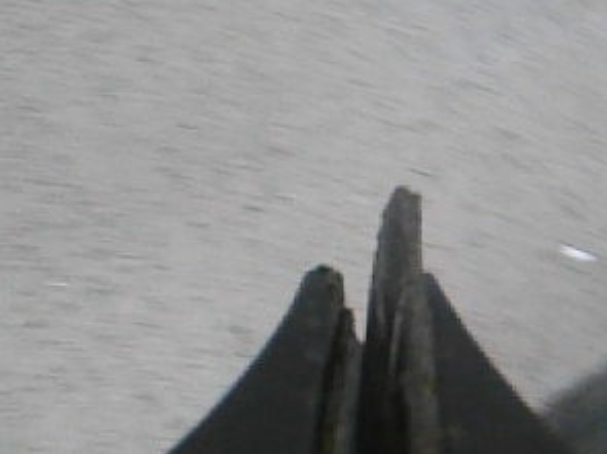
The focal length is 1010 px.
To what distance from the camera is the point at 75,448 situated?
292mm

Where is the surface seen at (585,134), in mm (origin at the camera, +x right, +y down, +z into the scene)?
(94, -31, 331)

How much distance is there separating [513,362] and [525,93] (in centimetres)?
9.9

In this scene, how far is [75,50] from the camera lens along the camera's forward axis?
1.206ft

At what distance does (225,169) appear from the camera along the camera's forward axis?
0.34 meters

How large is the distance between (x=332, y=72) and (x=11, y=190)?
4.47 inches

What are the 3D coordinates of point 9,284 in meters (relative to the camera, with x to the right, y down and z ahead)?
(-0.089, 0.017, 0.320)

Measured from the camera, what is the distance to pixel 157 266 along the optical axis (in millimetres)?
319

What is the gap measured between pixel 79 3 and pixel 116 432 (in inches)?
6.60

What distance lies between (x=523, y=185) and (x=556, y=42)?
0.208 ft

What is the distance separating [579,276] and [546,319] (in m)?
0.02

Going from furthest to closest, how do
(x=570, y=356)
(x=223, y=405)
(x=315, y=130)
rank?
(x=315, y=130) → (x=570, y=356) → (x=223, y=405)

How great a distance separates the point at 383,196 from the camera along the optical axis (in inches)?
12.79

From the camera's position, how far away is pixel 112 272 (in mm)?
319

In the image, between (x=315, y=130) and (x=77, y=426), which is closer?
(x=77, y=426)

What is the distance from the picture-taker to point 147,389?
0.30 metres

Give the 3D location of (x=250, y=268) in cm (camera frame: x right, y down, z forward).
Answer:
(-1.6, 1.2, 31.6)

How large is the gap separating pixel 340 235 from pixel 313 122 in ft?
0.15

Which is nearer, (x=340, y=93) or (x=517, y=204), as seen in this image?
(x=517, y=204)

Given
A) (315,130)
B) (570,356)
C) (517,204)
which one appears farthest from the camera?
(315,130)

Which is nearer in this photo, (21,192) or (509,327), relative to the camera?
(509,327)

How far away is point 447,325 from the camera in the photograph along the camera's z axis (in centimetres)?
10.4

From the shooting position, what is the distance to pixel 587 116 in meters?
0.34
